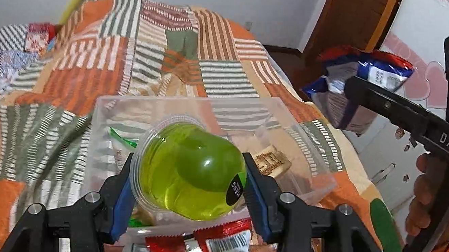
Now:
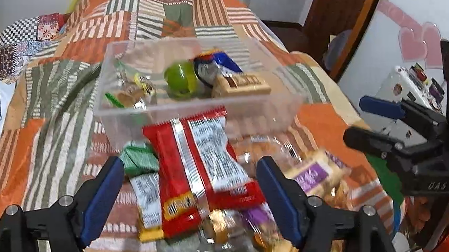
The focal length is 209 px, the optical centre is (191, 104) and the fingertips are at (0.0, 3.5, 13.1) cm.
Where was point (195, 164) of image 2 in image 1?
out of view
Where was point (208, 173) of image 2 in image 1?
out of view
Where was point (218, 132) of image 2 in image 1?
out of view
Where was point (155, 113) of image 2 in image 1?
[162, 229]
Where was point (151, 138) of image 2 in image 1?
out of view
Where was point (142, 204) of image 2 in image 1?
out of view
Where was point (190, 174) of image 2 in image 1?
out of view
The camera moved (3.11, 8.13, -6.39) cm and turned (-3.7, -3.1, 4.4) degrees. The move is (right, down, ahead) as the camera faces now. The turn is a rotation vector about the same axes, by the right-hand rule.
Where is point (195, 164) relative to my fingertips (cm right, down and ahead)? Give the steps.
In image 1: out of view, so can't triangulate
Estimated depth: about 16.6 cm
Right of the camera: about 0.3 cm
Down from the camera: about 5.0 cm
From the fingertips = (right, down, depth) - fingertips = (0.3, 5.0, 16.6) - (0.0, 3.5, 13.1) = (0.3, 1.5, 3.5) cm
Would closing now pinch that exact spot? no
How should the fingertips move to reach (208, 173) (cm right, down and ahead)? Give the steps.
In image 1: out of view, so can't triangulate
Estimated depth: about 15.9 cm
Right of the camera: about 1.3 cm
Down from the camera: about 5.5 cm
From the fingertips = (right, down, depth) - fingertips = (1.3, 5.5, 15.9) - (0.0, 3.5, 13.1) = (1.3, 2.0, 2.8) cm
Would closing now pinch that exact spot? no
